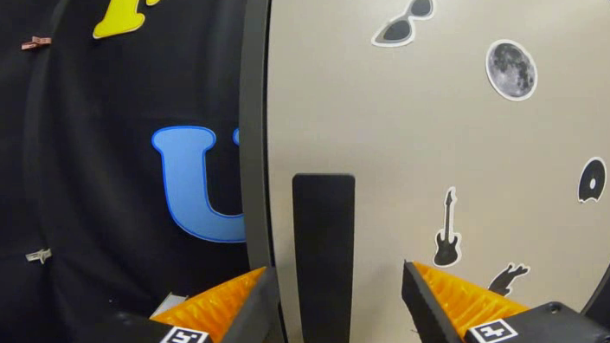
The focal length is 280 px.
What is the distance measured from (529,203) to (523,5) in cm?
16.7

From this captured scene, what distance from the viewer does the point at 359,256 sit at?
16.0cm

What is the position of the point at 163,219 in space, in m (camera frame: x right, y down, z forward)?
(-0.349, 0.141, 0.632)

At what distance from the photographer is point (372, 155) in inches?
5.95

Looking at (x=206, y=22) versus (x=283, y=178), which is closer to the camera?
(x=283, y=178)

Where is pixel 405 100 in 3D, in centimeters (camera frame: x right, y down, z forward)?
(5.5, -4.4, 14.5)

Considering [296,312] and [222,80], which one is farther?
[222,80]

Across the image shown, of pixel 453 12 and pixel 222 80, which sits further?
pixel 222 80

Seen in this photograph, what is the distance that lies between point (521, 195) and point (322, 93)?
149mm

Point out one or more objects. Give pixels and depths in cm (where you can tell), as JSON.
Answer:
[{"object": "white cabinet door", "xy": [443, 145], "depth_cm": 14.7}, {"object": "moon", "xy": [511, 70], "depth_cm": 13.4}, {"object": "guitar", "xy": [446, 229], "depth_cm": 15.4}, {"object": "record", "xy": [591, 180]}]

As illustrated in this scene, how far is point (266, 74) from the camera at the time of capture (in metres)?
0.149

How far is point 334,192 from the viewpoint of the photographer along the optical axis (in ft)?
0.510

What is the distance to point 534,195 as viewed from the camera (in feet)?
0.476

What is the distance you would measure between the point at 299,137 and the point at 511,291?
206 millimetres

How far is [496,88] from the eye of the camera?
0.138 meters

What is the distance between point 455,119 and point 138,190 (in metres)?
0.705

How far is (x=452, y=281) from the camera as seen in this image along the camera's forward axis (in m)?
0.116

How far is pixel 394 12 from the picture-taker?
13.7cm
